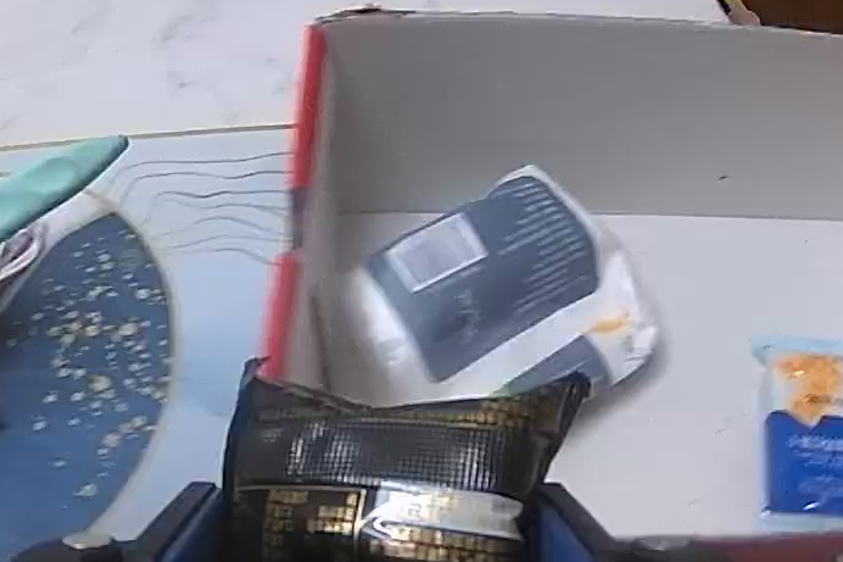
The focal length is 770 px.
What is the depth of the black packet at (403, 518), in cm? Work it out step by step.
Actual span: about 5.1 cm
Opposite edges: (225, 498), (529, 532)
Apparent span = sqrt((529 - 225)^2 + (532 - 498)^2) = 306 px
Depth = focal length * actual span / apparent span = 770 * 5.1 / 306 = 12.8 cm
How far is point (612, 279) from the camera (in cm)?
29.8
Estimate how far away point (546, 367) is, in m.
0.275
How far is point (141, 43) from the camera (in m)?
0.447
